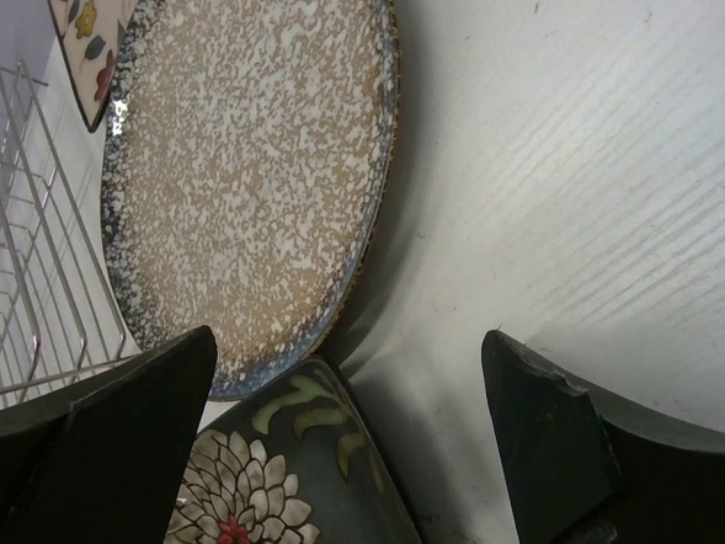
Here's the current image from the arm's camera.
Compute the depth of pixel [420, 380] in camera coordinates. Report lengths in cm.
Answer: It's roughly 19.1 cm from the lens.
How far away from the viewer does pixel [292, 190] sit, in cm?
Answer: I'd estimate 23.5 cm.
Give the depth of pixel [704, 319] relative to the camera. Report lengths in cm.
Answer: 12.9 cm, roughly.
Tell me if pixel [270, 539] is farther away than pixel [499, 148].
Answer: Yes
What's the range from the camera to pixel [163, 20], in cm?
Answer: 31.9 cm.
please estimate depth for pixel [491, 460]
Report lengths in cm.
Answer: About 17.0 cm from the camera.
